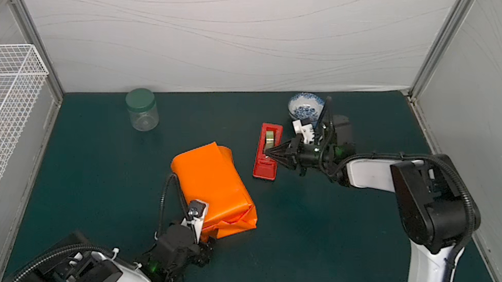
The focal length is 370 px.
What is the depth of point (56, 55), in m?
1.164
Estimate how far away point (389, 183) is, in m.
0.603
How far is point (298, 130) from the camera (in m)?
0.973
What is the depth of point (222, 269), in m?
0.878
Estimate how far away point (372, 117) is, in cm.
119.2
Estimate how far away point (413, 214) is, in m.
0.564
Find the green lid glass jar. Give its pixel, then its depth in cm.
(141, 103), 107.7 cm
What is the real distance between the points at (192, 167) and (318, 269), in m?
0.395
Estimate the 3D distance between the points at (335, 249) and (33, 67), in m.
0.793
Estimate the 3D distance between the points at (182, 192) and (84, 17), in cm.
56.4
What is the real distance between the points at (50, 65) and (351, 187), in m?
0.952
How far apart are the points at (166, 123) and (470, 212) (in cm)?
83.4
